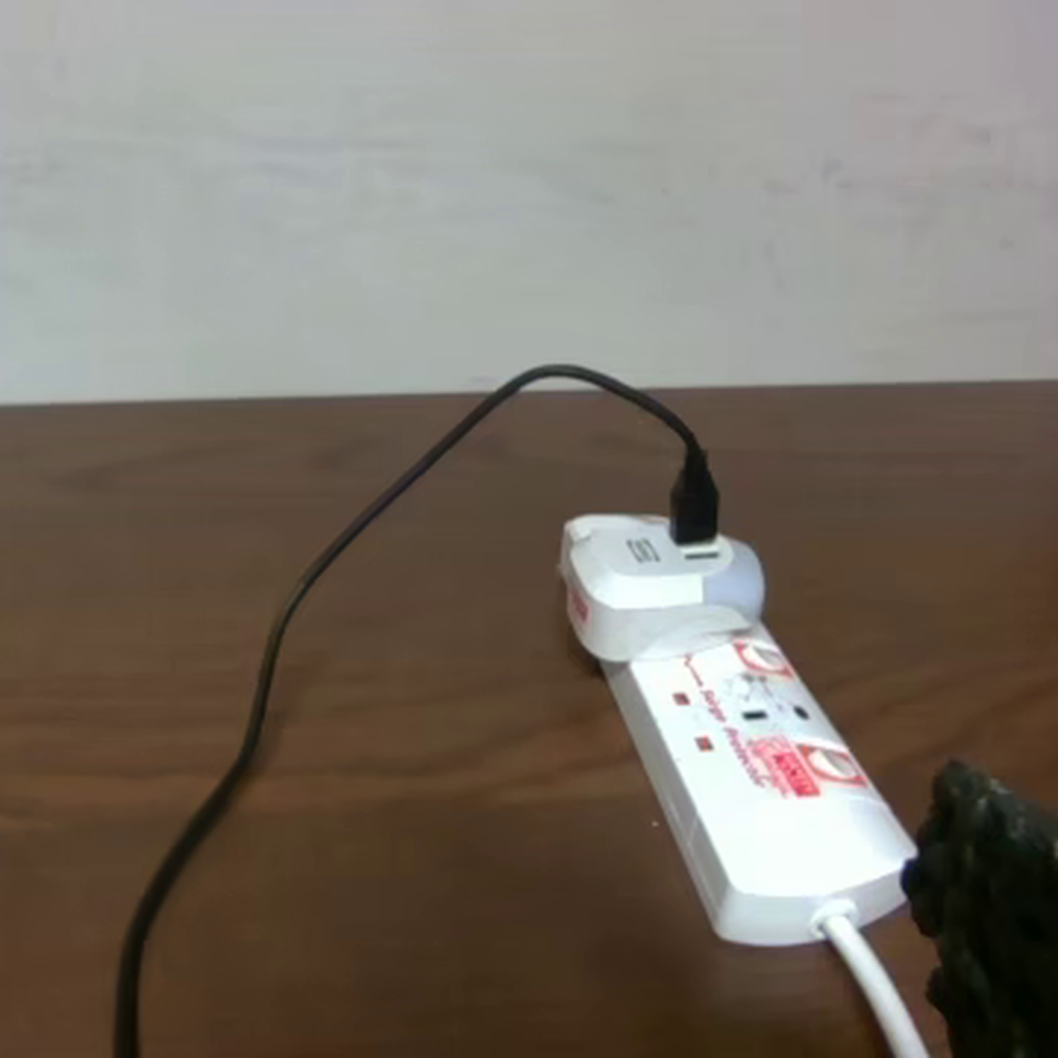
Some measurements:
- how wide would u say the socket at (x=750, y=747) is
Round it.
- approximately 6 cm
